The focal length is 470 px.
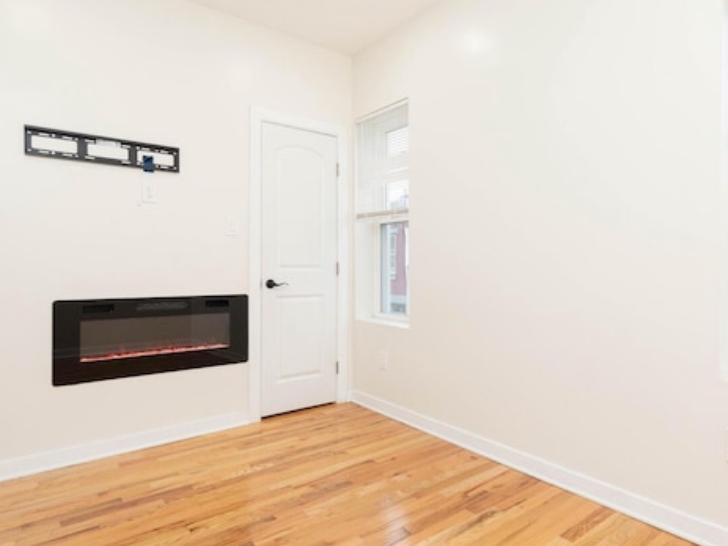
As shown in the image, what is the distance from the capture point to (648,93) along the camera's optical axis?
6.83 feet

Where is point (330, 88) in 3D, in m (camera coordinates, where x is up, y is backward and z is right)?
(1.44, -3.68, -0.26)

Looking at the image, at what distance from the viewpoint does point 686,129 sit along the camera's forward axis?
1.96 m

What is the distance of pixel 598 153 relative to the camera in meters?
2.26

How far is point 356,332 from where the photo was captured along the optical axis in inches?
149

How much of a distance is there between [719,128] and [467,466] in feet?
6.39

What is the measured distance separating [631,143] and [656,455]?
1.35 meters

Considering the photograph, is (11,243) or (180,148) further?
(180,148)

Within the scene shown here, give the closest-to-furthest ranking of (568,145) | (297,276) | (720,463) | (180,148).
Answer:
1. (720,463)
2. (568,145)
3. (180,148)
4. (297,276)

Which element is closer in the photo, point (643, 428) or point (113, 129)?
point (643, 428)

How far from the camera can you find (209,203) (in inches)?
121

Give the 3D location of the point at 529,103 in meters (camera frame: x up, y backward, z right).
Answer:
(0.90, -2.54, 0.87)

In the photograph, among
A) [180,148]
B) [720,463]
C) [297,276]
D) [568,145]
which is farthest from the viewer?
[297,276]

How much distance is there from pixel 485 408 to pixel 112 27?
312 cm

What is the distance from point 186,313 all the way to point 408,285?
1499mm

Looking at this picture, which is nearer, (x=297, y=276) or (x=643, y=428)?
(x=643, y=428)

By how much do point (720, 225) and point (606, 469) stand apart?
1173mm

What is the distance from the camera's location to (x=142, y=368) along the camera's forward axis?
2836 millimetres

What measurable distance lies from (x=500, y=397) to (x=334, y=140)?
7.35ft

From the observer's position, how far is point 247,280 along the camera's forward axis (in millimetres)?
3255

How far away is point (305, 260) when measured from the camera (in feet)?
11.7

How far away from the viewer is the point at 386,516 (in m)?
2.07

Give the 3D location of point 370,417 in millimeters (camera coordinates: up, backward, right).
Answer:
(-1038, -3409, 41)
